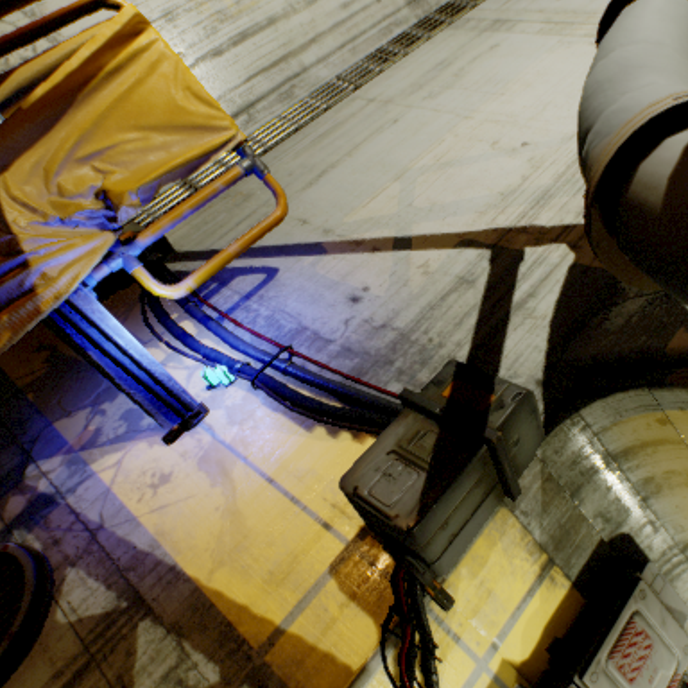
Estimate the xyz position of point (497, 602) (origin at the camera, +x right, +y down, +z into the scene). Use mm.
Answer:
(671, 1123, 2365)

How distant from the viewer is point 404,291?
3.60 meters

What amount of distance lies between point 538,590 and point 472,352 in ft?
4.08

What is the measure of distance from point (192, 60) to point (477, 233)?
359 cm

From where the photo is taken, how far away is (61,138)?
3.49 metres

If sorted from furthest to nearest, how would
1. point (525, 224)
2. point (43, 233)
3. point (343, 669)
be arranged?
point (525, 224), point (43, 233), point (343, 669)

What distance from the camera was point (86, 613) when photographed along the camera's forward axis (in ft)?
9.10

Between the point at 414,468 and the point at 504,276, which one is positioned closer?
the point at 414,468

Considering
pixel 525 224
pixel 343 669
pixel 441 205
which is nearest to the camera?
pixel 343 669

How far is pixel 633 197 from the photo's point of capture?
64.9 inches

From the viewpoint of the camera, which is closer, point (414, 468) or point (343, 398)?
point (414, 468)

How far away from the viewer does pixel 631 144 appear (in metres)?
1.66

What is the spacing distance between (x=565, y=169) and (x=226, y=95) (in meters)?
3.46

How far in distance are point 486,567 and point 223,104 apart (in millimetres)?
5037

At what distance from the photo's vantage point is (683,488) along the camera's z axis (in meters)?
2.48

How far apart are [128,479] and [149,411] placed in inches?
14.9

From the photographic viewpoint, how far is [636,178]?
1.66 meters

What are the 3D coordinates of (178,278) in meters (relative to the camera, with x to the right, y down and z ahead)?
(-1.15, -0.46, 4.39)

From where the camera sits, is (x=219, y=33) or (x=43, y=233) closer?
(x=43, y=233)

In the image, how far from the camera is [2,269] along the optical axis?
10.3 ft

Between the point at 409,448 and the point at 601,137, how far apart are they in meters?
1.39

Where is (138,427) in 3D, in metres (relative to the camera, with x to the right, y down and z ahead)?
(-1.16, 0.49, 3.54)

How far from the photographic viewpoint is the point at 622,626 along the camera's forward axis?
2.35 meters
